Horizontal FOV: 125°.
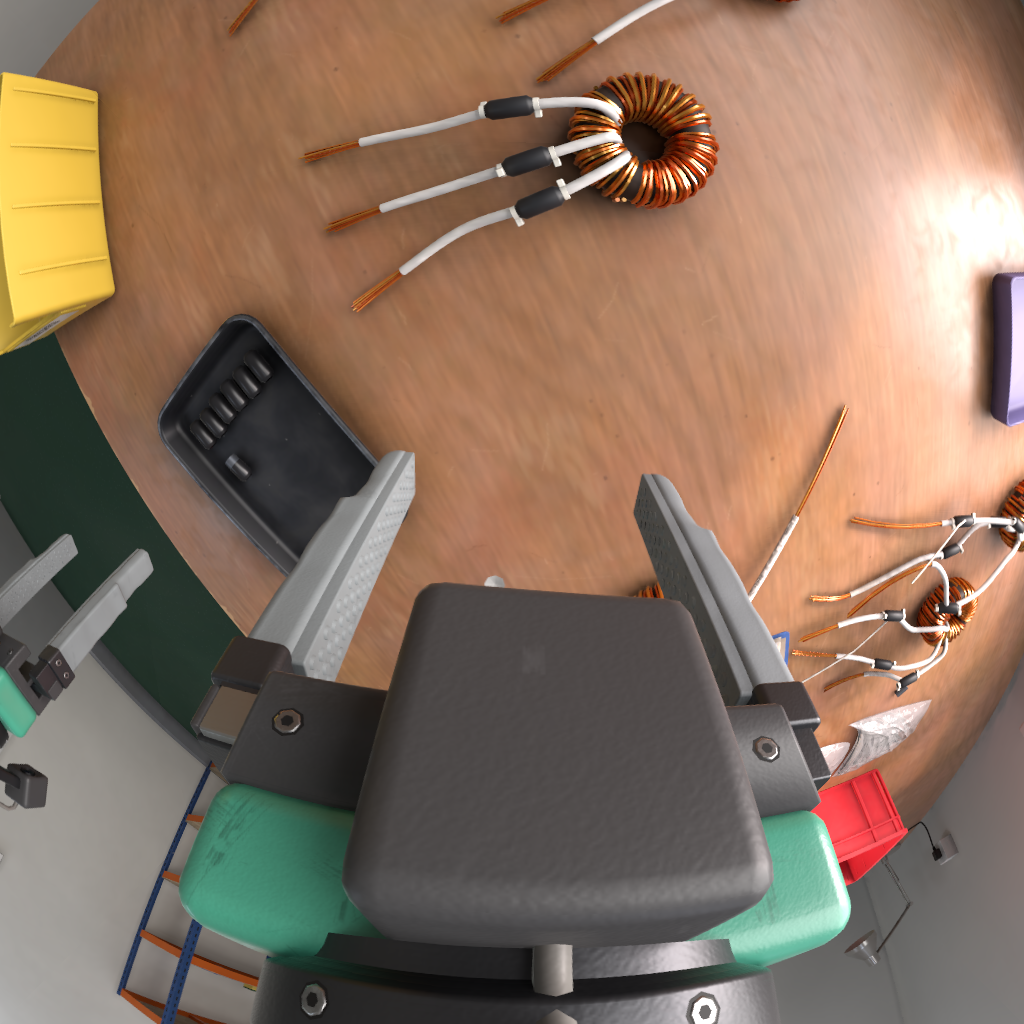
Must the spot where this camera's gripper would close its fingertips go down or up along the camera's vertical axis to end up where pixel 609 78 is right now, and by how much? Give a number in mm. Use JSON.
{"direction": "up", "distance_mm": 258}

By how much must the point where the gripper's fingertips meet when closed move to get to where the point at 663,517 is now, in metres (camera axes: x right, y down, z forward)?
(0.040, 0.012, -0.031)

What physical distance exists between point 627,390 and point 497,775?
339 millimetres

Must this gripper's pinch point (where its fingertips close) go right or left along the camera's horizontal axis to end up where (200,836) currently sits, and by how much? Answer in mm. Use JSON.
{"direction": "left", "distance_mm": 42}

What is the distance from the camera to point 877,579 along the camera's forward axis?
414mm

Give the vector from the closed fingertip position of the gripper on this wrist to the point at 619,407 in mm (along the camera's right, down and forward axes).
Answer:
(76, -69, 178)

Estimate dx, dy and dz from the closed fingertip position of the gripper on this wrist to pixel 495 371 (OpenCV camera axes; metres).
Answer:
(-0.018, -0.093, 0.168)

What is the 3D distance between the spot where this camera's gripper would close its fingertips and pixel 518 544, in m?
0.244

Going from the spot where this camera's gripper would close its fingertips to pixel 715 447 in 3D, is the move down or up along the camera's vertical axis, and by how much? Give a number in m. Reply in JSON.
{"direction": "up", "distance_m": 0.042}

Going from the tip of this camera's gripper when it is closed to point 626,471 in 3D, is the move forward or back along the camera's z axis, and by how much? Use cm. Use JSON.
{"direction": "forward", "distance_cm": 20.4}

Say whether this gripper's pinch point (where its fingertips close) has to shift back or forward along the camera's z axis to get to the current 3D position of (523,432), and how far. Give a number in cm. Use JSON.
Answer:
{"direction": "forward", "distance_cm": 19.1}

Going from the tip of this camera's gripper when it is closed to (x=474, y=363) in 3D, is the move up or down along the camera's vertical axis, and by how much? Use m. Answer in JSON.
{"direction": "up", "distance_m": 0.099}

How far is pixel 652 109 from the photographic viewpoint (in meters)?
0.210

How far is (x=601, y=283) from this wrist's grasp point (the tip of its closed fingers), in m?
0.209

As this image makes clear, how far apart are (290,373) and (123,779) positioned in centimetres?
255.6

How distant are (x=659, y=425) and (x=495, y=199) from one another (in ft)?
0.685

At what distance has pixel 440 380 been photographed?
1.118 ft

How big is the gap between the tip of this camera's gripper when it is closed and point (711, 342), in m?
0.238

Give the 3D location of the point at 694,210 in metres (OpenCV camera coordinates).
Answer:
(0.130, -0.214, 0.269)

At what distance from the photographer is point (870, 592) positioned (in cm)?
43.0
